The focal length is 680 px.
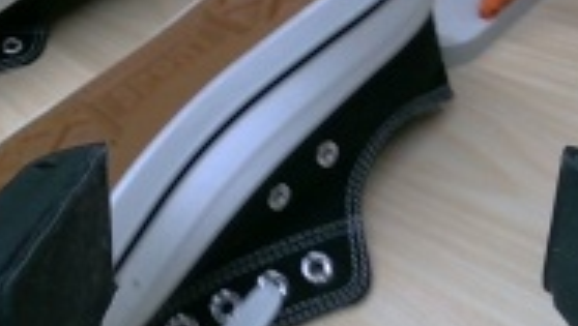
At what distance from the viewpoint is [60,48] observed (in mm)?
345

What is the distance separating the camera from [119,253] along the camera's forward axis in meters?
0.170

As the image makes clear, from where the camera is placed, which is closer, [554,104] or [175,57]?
[175,57]

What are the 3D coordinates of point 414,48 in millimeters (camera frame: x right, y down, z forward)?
(43, -40, 234)

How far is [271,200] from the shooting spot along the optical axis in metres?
0.205

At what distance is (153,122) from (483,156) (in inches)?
5.03

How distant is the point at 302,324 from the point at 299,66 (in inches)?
3.17

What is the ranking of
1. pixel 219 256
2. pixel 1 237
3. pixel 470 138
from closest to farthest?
pixel 1 237, pixel 219 256, pixel 470 138

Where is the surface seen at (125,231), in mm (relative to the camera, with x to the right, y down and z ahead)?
(-42, 17, 172)

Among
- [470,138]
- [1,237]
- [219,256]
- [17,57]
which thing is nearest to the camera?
[1,237]

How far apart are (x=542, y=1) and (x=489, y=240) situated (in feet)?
0.473

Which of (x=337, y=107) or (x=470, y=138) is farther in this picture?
(x=470, y=138)

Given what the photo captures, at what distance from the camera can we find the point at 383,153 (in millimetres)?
262

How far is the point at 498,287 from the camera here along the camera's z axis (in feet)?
0.706

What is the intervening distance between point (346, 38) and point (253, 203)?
57 millimetres

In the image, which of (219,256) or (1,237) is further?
(219,256)

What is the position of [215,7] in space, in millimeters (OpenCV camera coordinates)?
(-26, -54, 233)

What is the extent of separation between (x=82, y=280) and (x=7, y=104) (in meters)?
0.257

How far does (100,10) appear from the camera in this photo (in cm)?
36.5

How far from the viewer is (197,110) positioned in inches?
7.44

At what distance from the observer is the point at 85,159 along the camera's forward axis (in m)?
0.093

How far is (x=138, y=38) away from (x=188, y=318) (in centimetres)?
18.3

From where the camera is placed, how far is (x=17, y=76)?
332 millimetres
